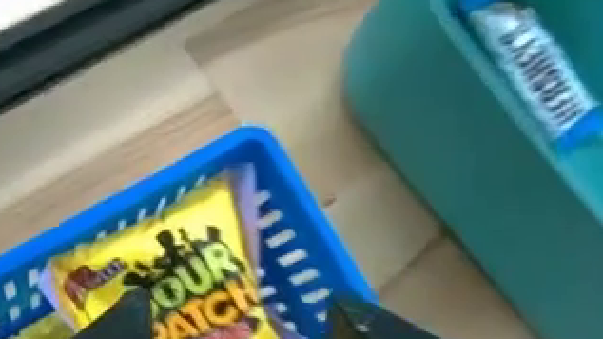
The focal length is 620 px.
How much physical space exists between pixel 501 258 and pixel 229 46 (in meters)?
0.14

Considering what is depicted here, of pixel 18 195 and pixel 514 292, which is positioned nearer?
pixel 18 195

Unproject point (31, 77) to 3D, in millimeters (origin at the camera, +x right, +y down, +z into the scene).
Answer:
(-92, -32, 200)

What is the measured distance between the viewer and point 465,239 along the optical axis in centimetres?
26.7

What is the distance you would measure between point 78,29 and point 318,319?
128mm

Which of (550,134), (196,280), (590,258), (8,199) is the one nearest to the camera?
(196,280)

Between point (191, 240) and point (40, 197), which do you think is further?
point (40, 197)

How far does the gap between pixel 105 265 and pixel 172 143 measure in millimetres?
81

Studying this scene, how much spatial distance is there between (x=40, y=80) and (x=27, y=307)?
0.269 ft

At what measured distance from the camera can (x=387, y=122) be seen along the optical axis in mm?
253

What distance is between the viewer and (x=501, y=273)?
10.39 inches

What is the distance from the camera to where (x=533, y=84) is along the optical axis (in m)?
0.31

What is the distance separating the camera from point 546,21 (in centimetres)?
32.5

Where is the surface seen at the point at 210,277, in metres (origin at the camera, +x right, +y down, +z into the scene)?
(-0.026, 0.030, 0.169)

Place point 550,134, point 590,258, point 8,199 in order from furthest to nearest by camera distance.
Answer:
point 550,134
point 590,258
point 8,199

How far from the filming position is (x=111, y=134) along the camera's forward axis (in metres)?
0.22

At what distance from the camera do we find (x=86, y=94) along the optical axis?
8.67 inches

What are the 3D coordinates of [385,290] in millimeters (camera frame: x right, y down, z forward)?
(32, 48, 253)

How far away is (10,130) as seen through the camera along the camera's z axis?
203 mm

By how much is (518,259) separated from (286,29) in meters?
0.13

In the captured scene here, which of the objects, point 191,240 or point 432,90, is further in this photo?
point 432,90

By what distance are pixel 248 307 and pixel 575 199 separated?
4.18 inches

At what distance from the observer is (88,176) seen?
0.692ft
